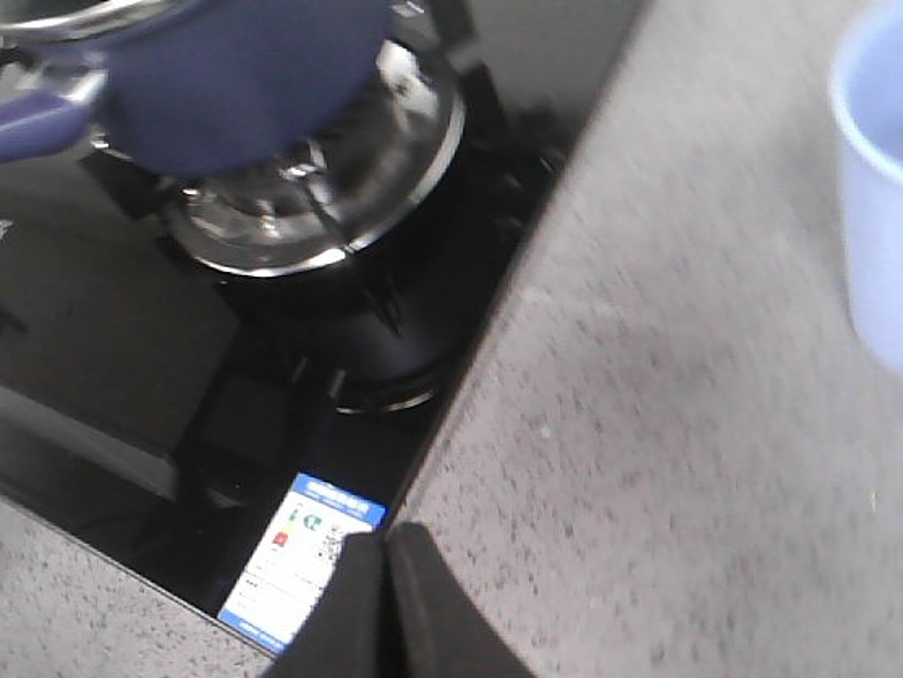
* **the light blue ribbed cup sideways distance from gripper:** 13.4 cm to the right
* **TCP to the light blue ribbed cup along tool axis:** 13.8 cm
